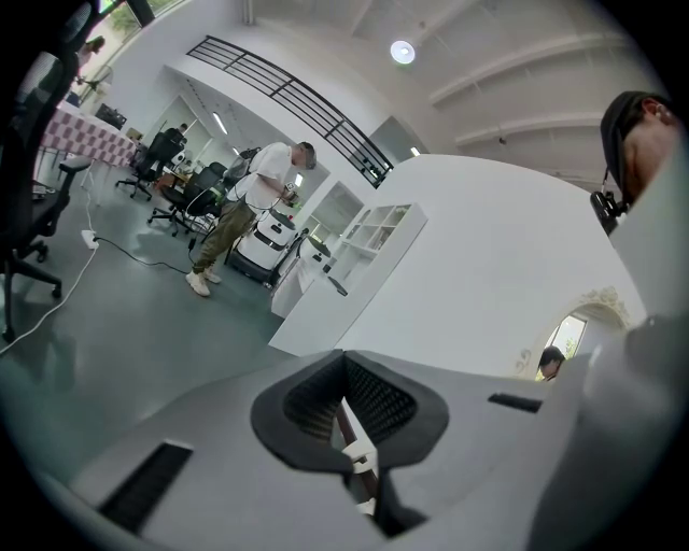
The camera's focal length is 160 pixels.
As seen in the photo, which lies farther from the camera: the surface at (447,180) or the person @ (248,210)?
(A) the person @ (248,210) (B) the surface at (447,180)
B
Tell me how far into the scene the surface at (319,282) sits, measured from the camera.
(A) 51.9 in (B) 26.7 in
A
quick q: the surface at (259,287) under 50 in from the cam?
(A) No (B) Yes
A
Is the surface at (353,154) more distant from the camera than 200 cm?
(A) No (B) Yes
B
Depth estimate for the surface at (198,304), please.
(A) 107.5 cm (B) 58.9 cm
A
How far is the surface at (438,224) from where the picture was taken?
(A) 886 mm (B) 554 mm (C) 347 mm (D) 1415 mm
D
